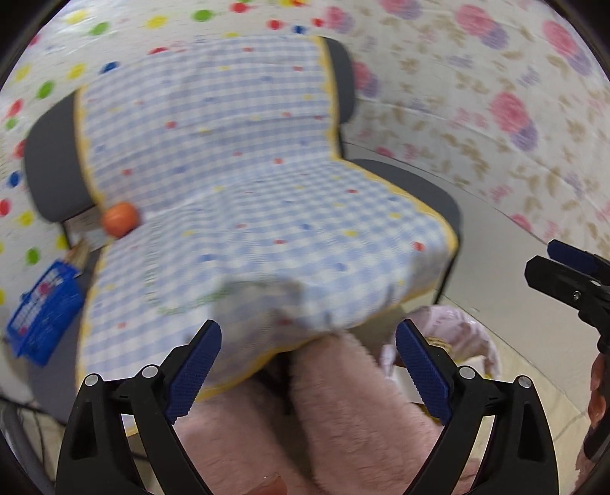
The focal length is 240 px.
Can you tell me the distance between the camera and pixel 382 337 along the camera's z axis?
17.55 inches

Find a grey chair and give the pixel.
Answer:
[49, 168]

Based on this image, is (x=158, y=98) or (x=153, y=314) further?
(x=158, y=98)

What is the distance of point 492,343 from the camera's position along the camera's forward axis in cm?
35.9

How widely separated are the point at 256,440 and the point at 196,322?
0.581 ft

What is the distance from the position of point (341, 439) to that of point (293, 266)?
0.211 metres

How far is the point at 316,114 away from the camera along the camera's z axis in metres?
0.474

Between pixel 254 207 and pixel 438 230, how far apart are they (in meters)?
0.291

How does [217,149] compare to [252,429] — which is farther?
[217,149]

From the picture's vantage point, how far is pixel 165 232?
335 millimetres

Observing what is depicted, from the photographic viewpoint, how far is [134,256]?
0.306 metres

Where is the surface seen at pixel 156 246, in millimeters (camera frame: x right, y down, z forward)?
(-232, -20, 311)

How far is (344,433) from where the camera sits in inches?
8.17

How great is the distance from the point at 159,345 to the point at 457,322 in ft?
1.717

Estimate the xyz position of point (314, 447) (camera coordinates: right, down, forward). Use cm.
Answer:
(1.0, 24.3, 23.1)

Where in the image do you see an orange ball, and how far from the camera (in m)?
(119, 219), 0.335 m

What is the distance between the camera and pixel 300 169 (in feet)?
1.682

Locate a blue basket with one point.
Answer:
(42,316)

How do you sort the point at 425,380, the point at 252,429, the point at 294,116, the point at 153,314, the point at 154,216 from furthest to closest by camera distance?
1. the point at 294,116
2. the point at 154,216
3. the point at 252,429
4. the point at 153,314
5. the point at 425,380

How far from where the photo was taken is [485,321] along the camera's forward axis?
0.657 meters
